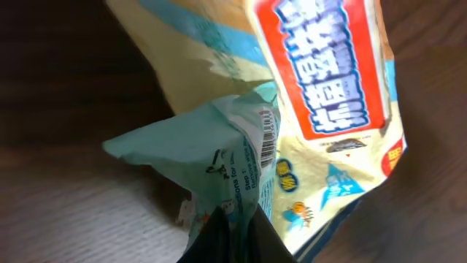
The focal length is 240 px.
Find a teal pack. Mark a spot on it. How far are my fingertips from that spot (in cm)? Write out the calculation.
Where the fingertips would meet: at (232, 216), depth ~ 9.5 cm
Teal pack: at (208, 147), depth ~ 8.7 cm
Forward = object depth - fingertip depth = 8.7 - 9.5 = -0.8 cm
Right of the fingertips ~ -0.9 cm
Down from the fingertips ~ -2.8 cm
Distance = sqrt(forward**2 + right**2 + down**2) = sqrt((-0.8)**2 + (-0.9)**2 + (-2.8)**2) = 3.0 cm
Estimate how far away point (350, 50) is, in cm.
9.9
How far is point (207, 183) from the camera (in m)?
0.086
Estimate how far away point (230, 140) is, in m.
0.086
